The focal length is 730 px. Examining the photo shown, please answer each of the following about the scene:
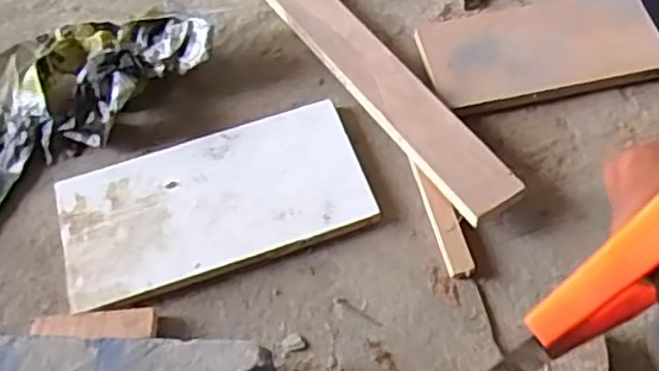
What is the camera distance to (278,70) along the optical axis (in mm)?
758

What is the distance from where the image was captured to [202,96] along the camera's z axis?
739 millimetres

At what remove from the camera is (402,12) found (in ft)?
2.596

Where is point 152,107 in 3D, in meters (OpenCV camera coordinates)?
(-0.176, -0.079, 0.731)

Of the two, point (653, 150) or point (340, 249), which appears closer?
point (653, 150)

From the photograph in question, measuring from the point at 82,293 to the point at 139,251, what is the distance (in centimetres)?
5.6

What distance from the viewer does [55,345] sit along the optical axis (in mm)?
542

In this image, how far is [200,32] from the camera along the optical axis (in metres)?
0.701

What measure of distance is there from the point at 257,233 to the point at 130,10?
0.327 m

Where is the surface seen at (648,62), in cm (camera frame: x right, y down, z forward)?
(32.0, -12.3, 71.3)

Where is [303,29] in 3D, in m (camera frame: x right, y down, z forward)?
(-0.026, -0.163, 0.747)

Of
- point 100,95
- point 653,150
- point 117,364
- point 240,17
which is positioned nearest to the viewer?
point 653,150

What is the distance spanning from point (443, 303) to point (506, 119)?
0.665 ft

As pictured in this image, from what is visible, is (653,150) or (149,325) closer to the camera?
(653,150)

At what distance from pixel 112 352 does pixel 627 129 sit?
1.658ft

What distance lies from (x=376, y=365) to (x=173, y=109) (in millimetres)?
326

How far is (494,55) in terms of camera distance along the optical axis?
73.6 cm

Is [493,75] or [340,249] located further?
[493,75]

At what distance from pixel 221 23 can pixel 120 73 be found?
0.502 ft

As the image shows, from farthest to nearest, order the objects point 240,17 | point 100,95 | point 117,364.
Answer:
1. point 240,17
2. point 100,95
3. point 117,364

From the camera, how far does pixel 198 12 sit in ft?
2.468

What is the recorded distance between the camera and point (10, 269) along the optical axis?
660mm

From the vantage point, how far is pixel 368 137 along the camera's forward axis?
0.717m
